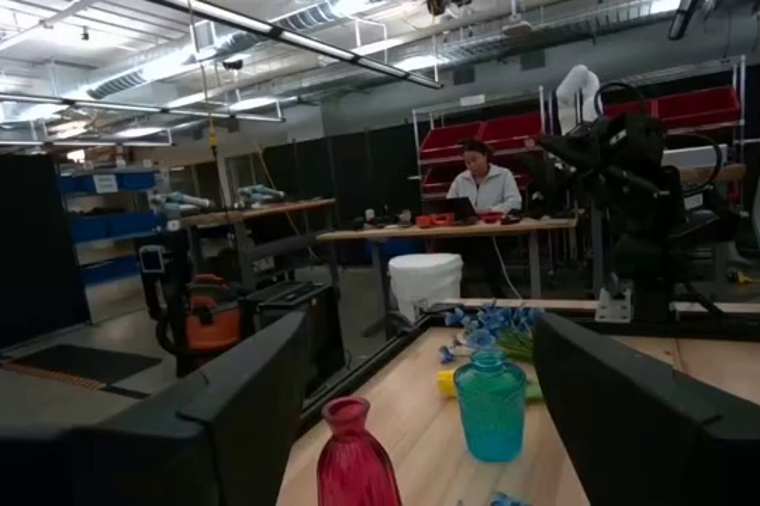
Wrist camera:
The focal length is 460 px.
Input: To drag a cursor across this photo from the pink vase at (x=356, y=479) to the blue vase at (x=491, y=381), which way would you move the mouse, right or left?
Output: Right
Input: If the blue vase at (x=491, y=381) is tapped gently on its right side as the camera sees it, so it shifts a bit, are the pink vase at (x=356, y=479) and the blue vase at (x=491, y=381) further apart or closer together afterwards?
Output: Closer together
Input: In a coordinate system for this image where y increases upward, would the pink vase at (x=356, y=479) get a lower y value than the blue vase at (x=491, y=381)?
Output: Yes
